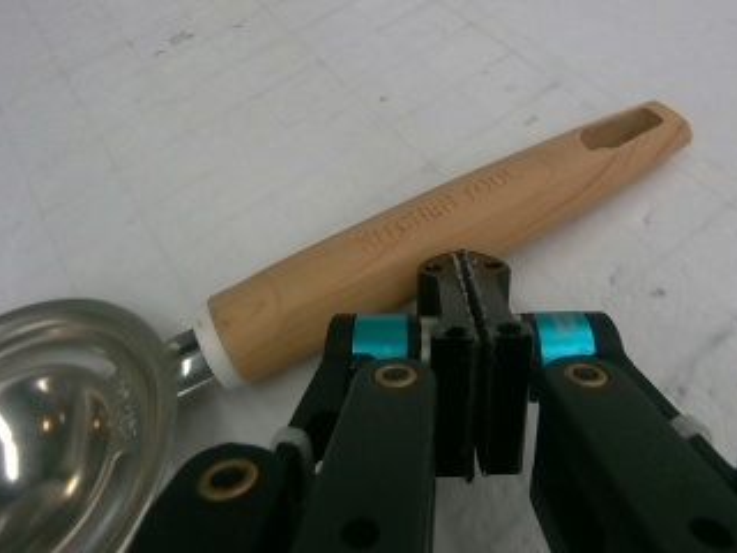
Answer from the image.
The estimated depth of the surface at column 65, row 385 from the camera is 11 cm.
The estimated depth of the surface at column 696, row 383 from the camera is 9 cm.
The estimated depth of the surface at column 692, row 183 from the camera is 12 cm.
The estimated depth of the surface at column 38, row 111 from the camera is 17 cm.
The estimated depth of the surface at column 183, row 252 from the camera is 13 cm.
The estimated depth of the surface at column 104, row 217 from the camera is 14 cm.
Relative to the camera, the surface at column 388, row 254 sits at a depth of 10 cm.
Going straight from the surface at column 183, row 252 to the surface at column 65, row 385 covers 4 cm.
